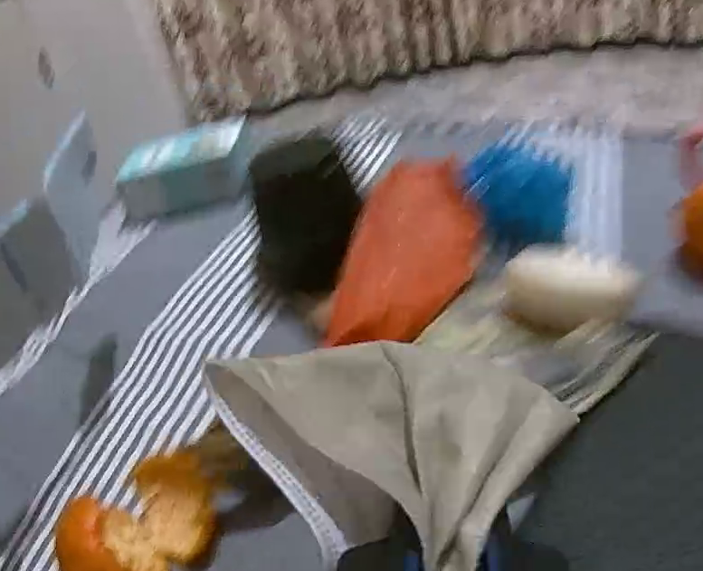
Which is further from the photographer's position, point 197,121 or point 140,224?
point 197,121

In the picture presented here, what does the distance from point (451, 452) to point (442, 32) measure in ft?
7.938

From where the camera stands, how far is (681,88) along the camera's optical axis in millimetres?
1802

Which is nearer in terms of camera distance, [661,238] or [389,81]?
[661,238]

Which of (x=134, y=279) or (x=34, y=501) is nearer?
(x=34, y=501)

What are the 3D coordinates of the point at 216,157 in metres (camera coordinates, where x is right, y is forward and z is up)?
(-0.111, 0.438, 0.104)

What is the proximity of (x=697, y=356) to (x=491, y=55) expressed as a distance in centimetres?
245.3

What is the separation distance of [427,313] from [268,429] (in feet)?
0.440

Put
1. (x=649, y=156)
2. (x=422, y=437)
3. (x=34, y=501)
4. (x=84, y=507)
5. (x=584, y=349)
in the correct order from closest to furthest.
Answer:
(x=422, y=437) < (x=84, y=507) < (x=584, y=349) < (x=34, y=501) < (x=649, y=156)

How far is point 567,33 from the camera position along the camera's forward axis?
7.493 feet

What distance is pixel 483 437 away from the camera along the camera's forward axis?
11.6cm

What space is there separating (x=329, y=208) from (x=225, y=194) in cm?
19.0

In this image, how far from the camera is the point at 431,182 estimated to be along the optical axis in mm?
306

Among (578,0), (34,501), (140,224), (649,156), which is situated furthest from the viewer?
(578,0)

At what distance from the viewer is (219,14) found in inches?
80.89

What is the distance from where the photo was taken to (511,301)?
242 millimetres

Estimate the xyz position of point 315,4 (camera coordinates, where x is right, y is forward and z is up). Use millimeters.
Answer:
(-189, 2096, 1160)

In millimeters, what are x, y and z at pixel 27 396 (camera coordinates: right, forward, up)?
(-211, 310, -63)

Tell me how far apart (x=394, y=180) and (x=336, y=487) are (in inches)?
8.87

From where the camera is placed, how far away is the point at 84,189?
10.46 inches

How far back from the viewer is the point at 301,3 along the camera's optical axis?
208.5 centimetres

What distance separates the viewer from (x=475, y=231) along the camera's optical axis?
10.94 inches

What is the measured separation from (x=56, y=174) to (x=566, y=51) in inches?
104.05
